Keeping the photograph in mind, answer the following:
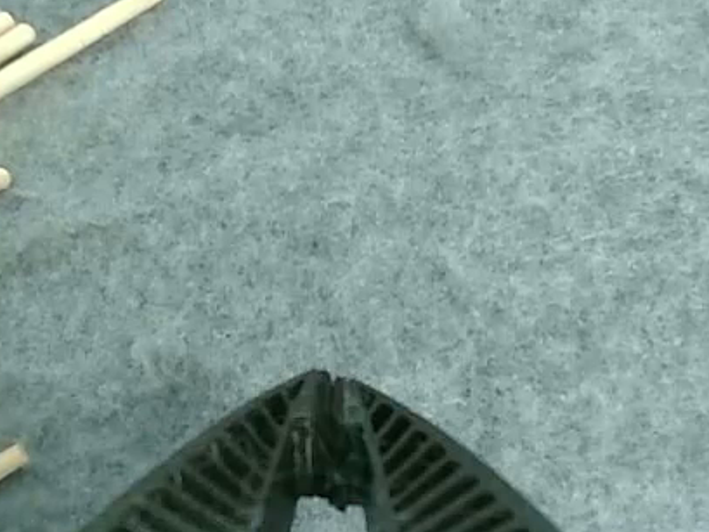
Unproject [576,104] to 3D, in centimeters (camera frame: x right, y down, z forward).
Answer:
(5.3, -3.9, 18.5)

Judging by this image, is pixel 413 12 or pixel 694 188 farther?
pixel 413 12

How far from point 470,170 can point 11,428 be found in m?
0.11

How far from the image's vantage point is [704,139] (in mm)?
179

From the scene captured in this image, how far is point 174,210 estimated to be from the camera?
183 millimetres

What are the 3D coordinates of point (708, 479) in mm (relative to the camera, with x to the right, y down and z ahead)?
(69, 42, 152)

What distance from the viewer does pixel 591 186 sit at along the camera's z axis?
17.6cm

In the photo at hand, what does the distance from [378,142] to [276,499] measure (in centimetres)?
10.2

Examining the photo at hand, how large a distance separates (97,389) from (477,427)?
0.264ft

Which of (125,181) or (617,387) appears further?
(125,181)

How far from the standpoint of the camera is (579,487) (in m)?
0.15

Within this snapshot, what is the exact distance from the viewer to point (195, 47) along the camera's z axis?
0.20m

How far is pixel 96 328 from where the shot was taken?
0.17 metres

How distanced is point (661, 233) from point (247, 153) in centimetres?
9.7

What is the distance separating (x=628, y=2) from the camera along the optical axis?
196mm

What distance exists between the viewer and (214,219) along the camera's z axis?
18.1 centimetres

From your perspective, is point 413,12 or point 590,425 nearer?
point 590,425

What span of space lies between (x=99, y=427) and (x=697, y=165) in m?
0.14

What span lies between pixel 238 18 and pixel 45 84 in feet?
0.17

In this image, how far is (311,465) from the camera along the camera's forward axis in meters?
0.11

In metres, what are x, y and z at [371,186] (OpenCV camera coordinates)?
(0.004, -0.019, 0.181)
